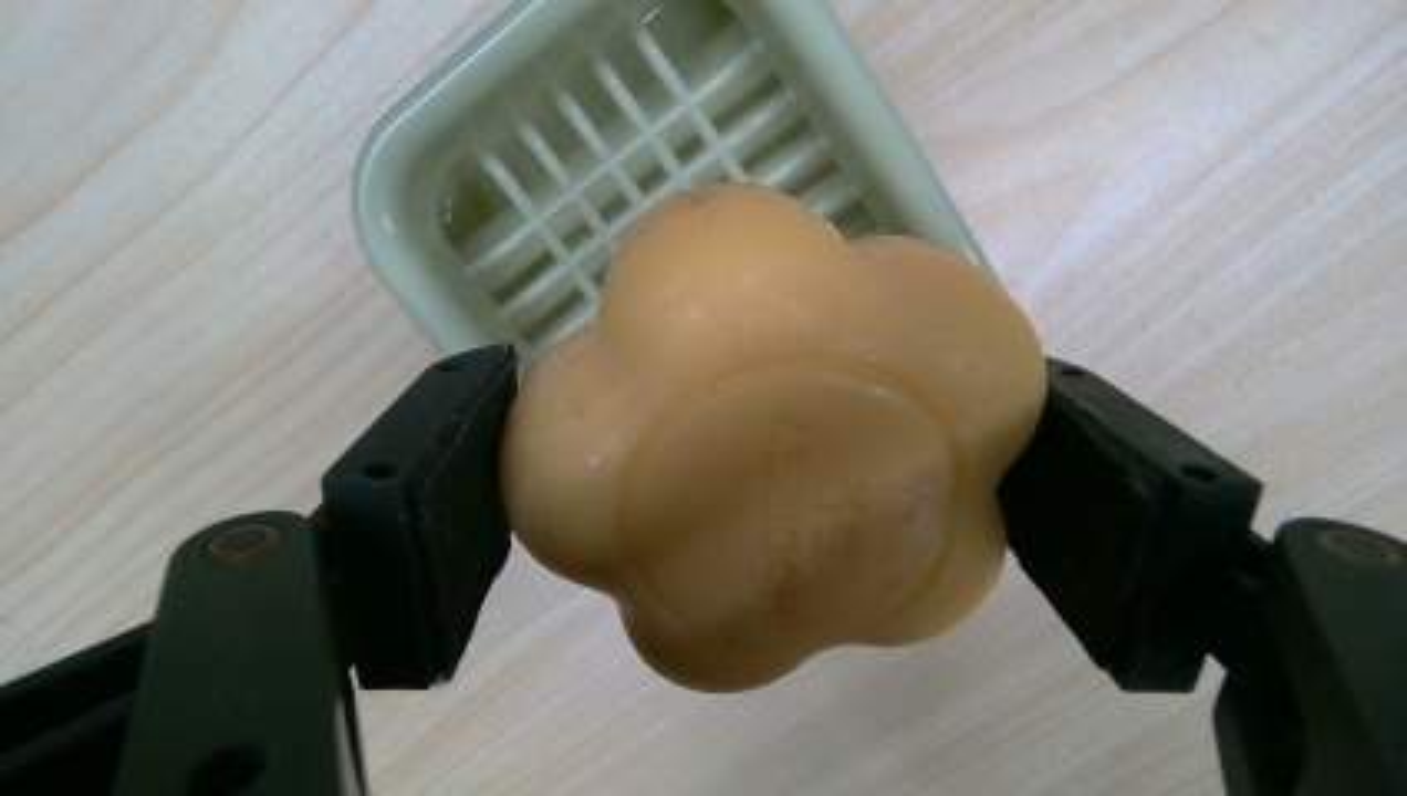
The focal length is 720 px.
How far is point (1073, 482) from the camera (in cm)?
8.4
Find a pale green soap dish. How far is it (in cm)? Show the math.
Location: (608, 104)
Endpoints: (358, 213), (887, 104)
Size in pixels = sqrt((887 - 358)^2 + (213 - 104)^2) = 540 px
Physical size: about 9.0 cm
Depth = focal length * physical size / size in pixels = 720 * 9.0 / 540 = 12.0 cm
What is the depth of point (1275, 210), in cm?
15.0
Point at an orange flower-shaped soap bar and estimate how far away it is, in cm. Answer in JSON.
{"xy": [768, 432], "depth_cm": 7.5}
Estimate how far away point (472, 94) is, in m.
0.115
